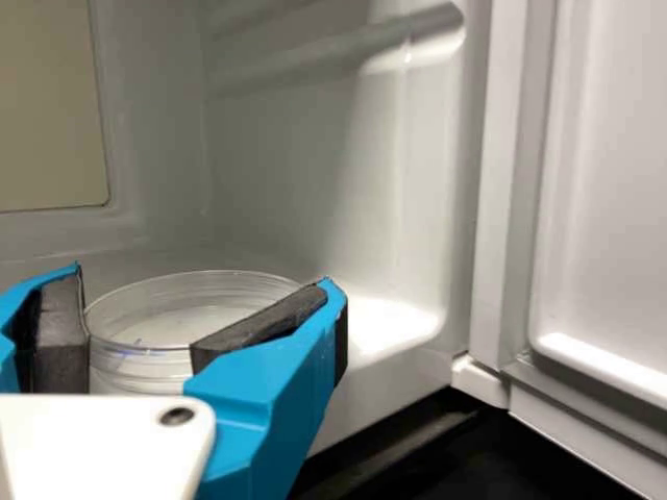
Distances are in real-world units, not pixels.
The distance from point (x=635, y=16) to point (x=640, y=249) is 72 mm.
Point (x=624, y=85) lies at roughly 149 mm from the camera.
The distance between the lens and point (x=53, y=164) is 335 mm.
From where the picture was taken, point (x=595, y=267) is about 166 mm away.
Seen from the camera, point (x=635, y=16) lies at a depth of 143 mm.
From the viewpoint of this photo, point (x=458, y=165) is 202 mm away.
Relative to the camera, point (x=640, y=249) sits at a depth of 152 mm.
